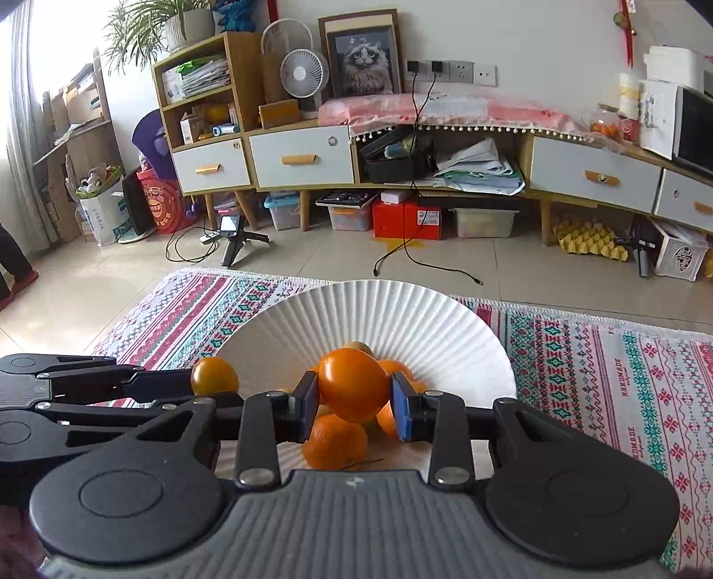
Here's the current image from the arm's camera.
1. What distance separates the spot at [197, 201] from the camera (cm)? Answer in JSON.
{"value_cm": 129.7}
2. Next: the spot at [348, 445] or the spot at [234, 80], which is closer to the camera? Answer in JSON.
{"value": "spot at [348, 445]"}
3. How far into the scene is the spot at [593, 105], counting from the camera (cm)? Answer in JSON.
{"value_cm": 78.4}
